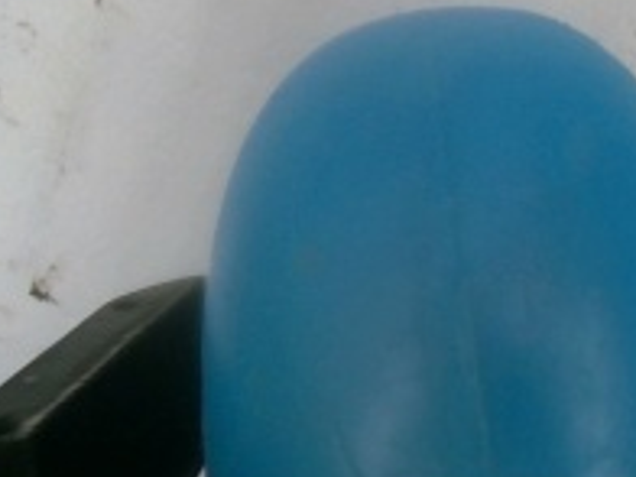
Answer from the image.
Q: What is the depth value of the spot at x=37, y=232?
A: Looks like 9.4 inches.
Q: Please tell me the depth of the spot at x=43, y=85 as seen from the camera.
A: Roughly 9.0 inches from the viewpoint.
Q: What's the depth to the spot at x=141, y=147?
A: Roughly 8.9 inches.
